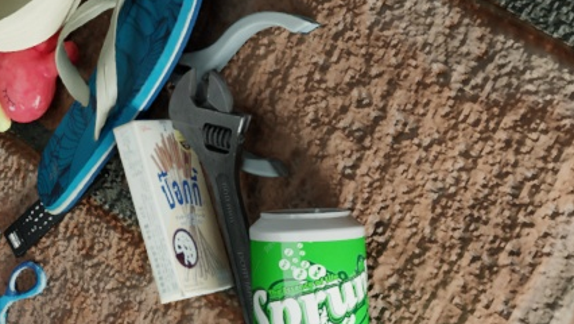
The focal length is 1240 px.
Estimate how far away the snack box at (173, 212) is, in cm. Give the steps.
Edge pixels: (146, 119), (197, 297)
Actual size across the view ≈ 15.4 cm
Size in pixels = √((197 − 146)² + (297 − 119)²) = 185 px
Distance = focal length × actual size ÷ size in pixels = 1240 × 15.4 ÷ 185 = 103.2 cm
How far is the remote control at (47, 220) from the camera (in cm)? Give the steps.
Edge pixels: (12, 253), (106, 169)
Actual size across the view ≈ 11.8 cm
Size in pixels = √((106 − 12)² + (253 − 169)²) = 126 px
Distance = focal length × actual size ÷ size in pixels = 1240 × 11.8 ÷ 126 = 116.1 cm
